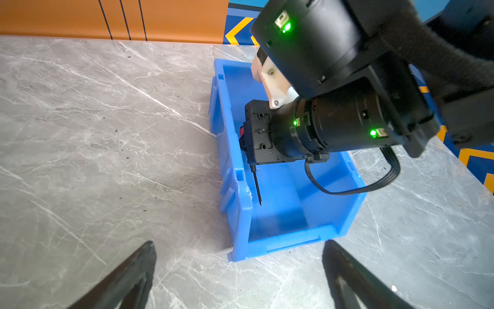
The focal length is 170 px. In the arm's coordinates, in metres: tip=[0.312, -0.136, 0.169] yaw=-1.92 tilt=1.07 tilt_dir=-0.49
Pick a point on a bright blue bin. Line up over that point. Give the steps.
Bright blue bin: at (301, 216)
Going straight down, the gripper lands at: (209, 266)
Error right in the picture ≈ 0.141 m
Error up in the picture ≈ 0.063 m
Picture right, in the arm's axes = (cos(yaw), sin(yaw)) = (cos(-1.92), sin(-1.92)) = (-0.342, -0.940)
Picture up, in the arm's axes = (-sin(yaw), cos(yaw)) = (0.940, -0.342)
Move = error right × picture right + error up × picture up = 0.141 × (-0.342, -0.940) + 0.063 × (0.940, -0.342) = (0.011, -0.154) m
Target = tip + move = (0.312, -0.136) + (0.011, -0.154) = (0.323, -0.290) m
Length of the move = √(0.011² + (-0.154)²) = 0.154 m
Lined up to begin with (within 0.02 m)? 0.154 ≥ 0.02, so no
